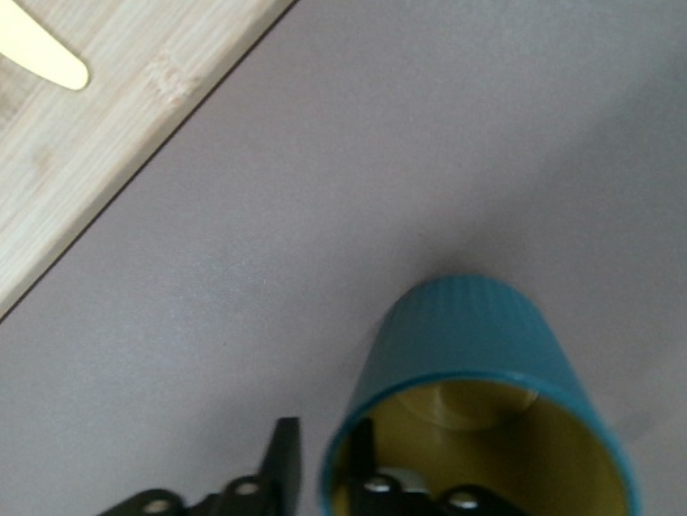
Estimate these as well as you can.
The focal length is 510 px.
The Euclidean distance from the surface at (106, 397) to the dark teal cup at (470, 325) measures 7 in.
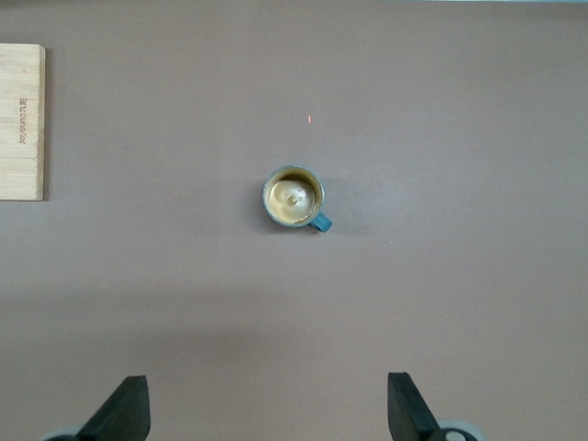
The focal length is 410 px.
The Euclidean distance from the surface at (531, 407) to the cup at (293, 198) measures 20 in.
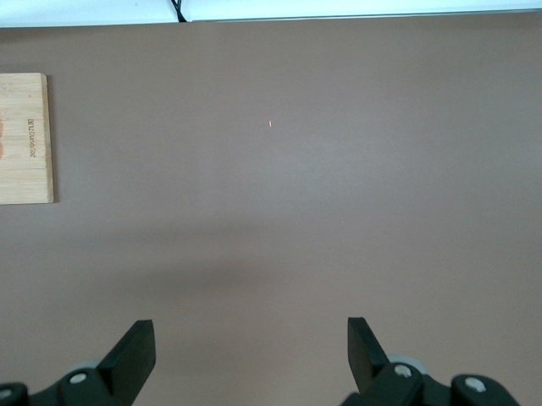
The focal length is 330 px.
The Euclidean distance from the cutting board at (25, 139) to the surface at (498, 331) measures 38 in.
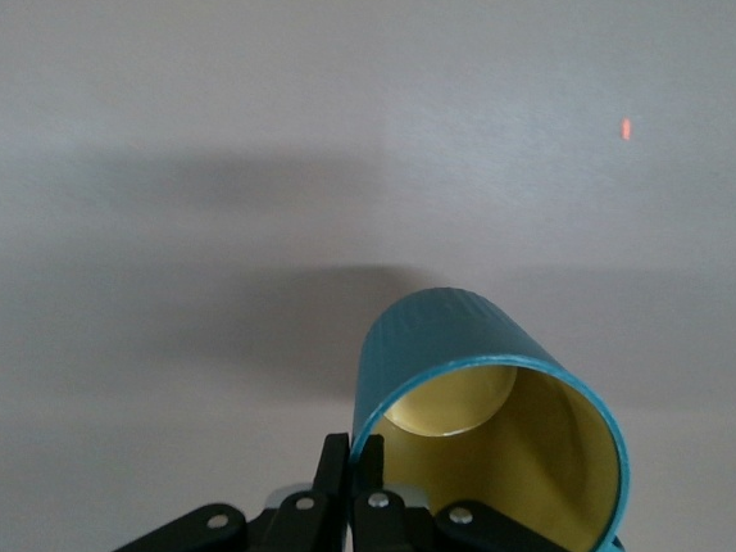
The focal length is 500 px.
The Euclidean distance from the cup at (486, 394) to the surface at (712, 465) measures 8 in.
